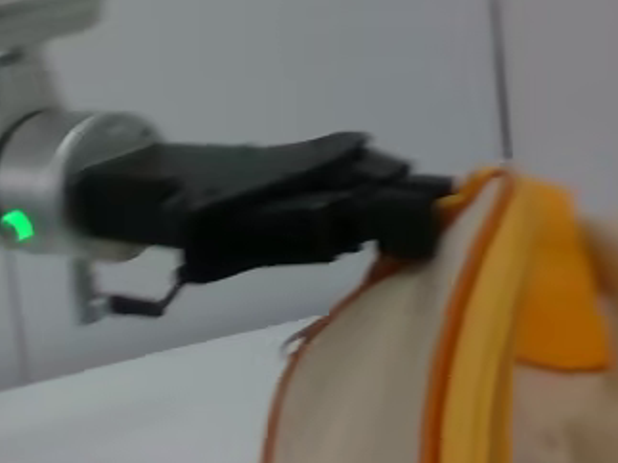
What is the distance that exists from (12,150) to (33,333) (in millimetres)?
456

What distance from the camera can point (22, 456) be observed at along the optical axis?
705 mm

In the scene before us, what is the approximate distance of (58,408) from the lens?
2.536 ft

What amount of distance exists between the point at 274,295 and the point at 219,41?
202mm

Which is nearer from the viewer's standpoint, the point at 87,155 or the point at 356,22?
the point at 87,155

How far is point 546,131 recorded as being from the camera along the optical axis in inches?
36.78

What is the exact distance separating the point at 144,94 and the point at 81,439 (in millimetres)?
250

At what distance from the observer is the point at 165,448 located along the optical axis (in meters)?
0.69

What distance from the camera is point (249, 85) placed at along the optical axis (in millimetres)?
853

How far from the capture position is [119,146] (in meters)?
0.39

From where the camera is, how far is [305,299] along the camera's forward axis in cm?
90.7

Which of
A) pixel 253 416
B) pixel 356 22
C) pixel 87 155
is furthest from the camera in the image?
pixel 356 22

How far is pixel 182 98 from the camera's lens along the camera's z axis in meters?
0.83

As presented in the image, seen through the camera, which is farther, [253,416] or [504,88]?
[504,88]

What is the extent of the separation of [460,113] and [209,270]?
24.49 inches

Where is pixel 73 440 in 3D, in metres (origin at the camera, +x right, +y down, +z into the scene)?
(-0.146, 0.130, 0.719)

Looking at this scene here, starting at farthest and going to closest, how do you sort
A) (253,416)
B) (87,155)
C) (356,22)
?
(356,22) > (253,416) > (87,155)

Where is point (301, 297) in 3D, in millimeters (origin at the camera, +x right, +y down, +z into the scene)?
(-6, 51, 906)

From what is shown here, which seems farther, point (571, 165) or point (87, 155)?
point (571, 165)

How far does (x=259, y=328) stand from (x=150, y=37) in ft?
0.79

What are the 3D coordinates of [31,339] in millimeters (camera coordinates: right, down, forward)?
(-200, 78, 830)

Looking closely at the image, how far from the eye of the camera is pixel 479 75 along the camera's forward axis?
0.93m

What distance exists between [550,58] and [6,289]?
44.8 cm
